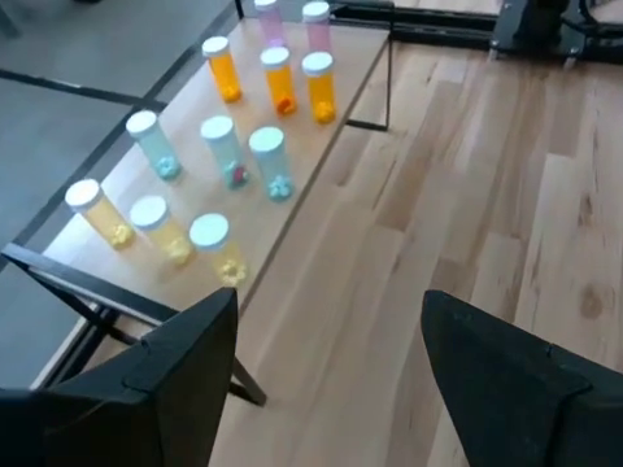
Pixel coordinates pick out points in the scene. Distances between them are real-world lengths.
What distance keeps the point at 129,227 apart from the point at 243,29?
31.6 centimetres

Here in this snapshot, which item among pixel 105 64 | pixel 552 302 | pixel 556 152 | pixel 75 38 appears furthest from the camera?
pixel 75 38

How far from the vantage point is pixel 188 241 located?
1.098 feet

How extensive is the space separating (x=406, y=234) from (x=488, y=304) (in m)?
0.118

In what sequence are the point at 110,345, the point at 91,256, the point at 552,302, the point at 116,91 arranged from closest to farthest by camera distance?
1. the point at 91,256
2. the point at 552,302
3. the point at 110,345
4. the point at 116,91

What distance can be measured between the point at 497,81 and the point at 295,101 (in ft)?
1.220

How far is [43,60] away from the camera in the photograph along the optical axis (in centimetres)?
251.9

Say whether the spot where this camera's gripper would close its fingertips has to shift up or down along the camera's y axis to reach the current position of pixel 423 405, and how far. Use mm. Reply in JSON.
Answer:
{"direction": "down", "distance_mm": 140}

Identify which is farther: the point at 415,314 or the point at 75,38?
the point at 75,38

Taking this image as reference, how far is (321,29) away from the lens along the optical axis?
430 millimetres

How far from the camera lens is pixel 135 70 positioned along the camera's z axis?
7.621 ft

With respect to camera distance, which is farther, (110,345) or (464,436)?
(110,345)

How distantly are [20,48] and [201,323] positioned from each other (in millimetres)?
3379

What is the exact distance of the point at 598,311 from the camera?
1.370ft

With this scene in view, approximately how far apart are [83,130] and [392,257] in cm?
210.7

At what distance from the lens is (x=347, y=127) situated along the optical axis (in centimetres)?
61.6

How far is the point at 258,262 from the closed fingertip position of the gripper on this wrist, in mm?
224

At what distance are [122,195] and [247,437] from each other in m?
0.259

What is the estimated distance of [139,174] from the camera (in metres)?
0.405

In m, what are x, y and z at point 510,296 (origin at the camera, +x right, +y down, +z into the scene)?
(0.206, 0.065, 0.439)

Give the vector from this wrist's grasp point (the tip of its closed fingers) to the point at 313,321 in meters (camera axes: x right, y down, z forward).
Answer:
(-0.005, 0.074, 0.344)

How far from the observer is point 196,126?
434mm

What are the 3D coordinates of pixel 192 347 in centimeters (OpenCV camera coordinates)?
(-2.0, 1.9, 7.1)

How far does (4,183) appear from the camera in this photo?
1936 mm

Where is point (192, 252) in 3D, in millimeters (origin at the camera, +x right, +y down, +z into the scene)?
(-97, 15, 341)

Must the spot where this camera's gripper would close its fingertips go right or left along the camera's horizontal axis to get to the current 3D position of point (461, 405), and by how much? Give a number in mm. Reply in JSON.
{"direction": "right", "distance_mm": 24}
